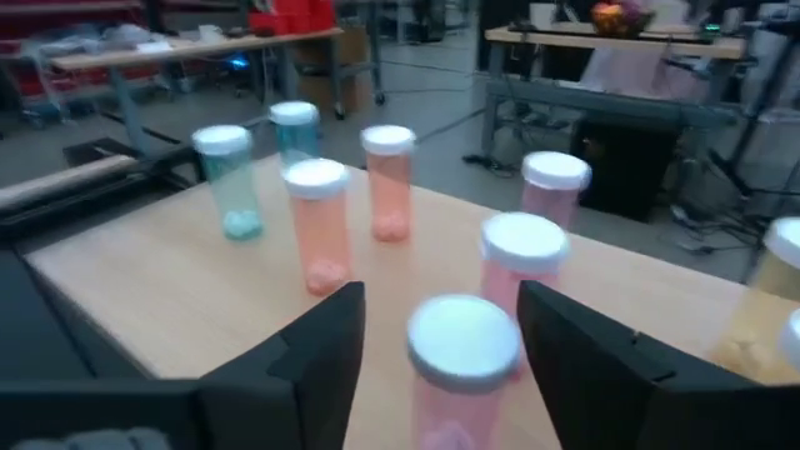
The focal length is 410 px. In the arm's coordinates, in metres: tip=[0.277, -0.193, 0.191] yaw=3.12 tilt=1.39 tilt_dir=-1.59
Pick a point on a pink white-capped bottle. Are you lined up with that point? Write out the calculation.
Pink white-capped bottle: pixel (465, 366)
Spot straight below the gripper: (436, 426)
Gap right in the picture ~ 0.004 m
Gap up in the picture ~ -0.021 m (as if seen from straight overhead; perspective puts the point's pixel above the landing spot)
Picture right, in the arm's axes = (cos(yaw), sin(yaw)) = (cos(3.12), sin(3.12)) = (-1.000, 0.022)
Picture up, in the arm's axes = (-sin(yaw), cos(yaw)) = (-0.022, -1.000)
Move = gap right * picture right + gap up * picture up = 0.004 * (-1.000, 0.022) + (-0.021) * (-0.022, -1.000) = (-0.004, 0.021) m
Target = tip + move = (0.277, -0.193) + (-0.004, 0.021) = (0.273, -0.172) m
Distance to move = sqrt((-0.004)**2 + 0.021**2) = 0.021 m
Lined up (within 0.02 m)? 0.021 >= 0.02, so no
